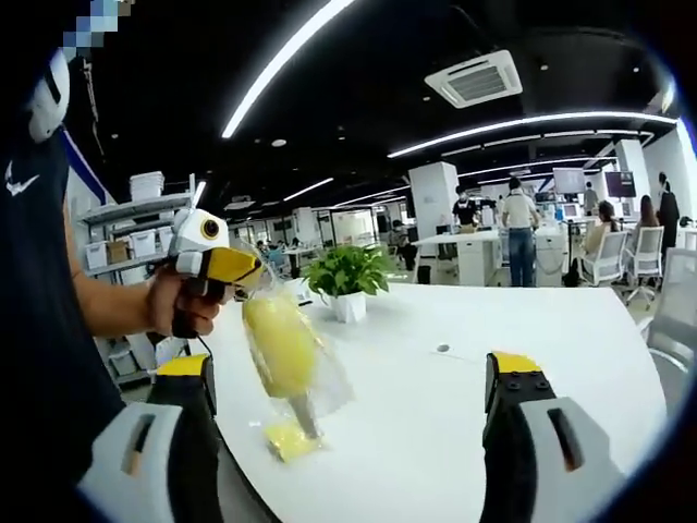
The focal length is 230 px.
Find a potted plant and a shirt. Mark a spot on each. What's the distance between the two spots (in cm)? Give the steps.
Potted plant: pixel (350, 272), depth: about 88.2 cm
Shirt: pixel (518, 206), depth: about 206.4 cm
Gap in the image plane: about 203.8 cm
Depth gap = 206.4 - 88.2 = 118.2 cm
Total distance = sqrt(gap in the image plane^2 + depth gap^2) = sqrt(203.8^2 + 118.2^2) = 235.6 cm
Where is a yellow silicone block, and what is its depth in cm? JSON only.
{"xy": [284, 342], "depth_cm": 13.3}
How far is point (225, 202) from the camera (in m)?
5.223
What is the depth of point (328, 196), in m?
5.851
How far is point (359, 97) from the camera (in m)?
2.391
